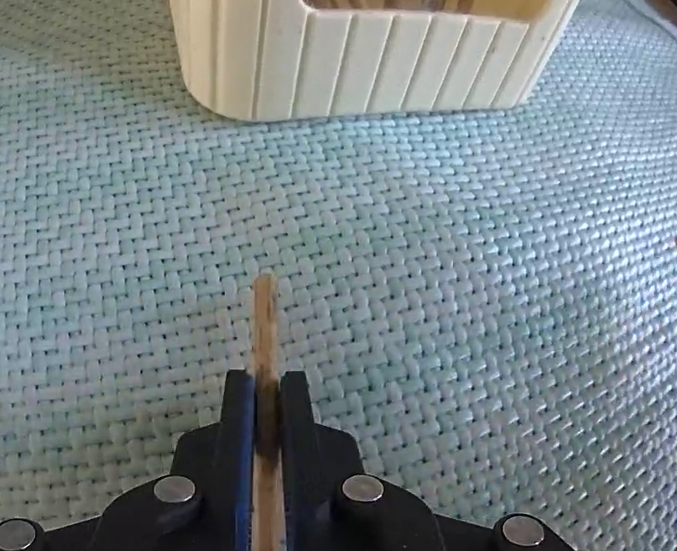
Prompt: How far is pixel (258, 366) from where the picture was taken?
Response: Looks like 130 mm.

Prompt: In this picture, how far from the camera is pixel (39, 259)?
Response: Somewhere near 140 mm.

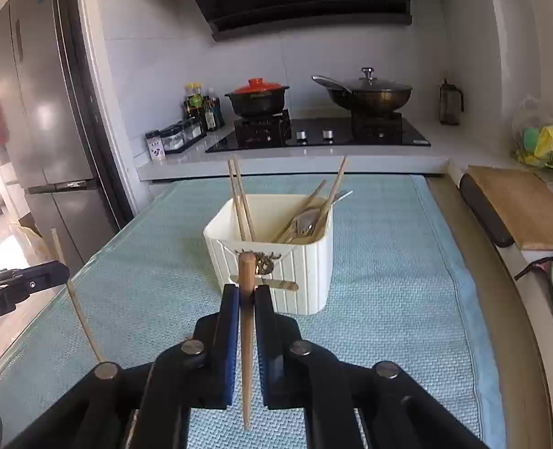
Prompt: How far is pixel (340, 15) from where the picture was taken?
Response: Looks like 890 mm.

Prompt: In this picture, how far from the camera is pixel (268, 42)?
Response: Somewhere near 1093 mm.

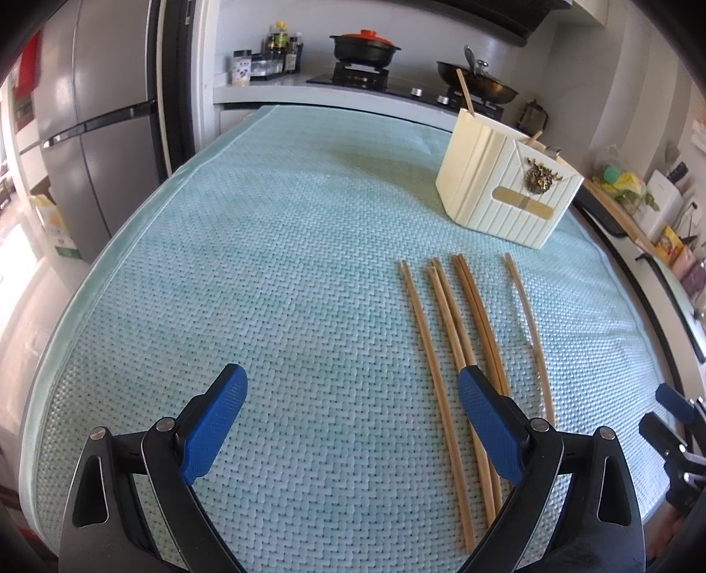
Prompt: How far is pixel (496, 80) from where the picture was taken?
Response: Looks like 615 mm.

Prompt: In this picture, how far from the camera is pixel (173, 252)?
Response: Somewhere near 207 mm.

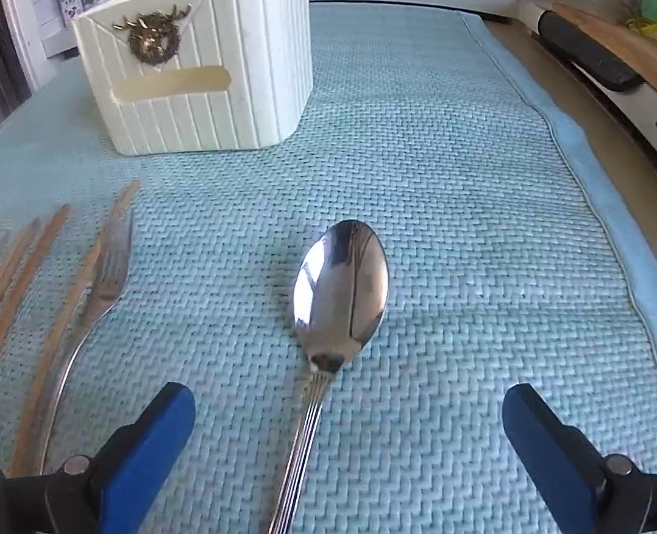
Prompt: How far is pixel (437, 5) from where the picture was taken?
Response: Looks like 529 mm.

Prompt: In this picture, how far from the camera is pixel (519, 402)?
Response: Somewhere near 92 mm.

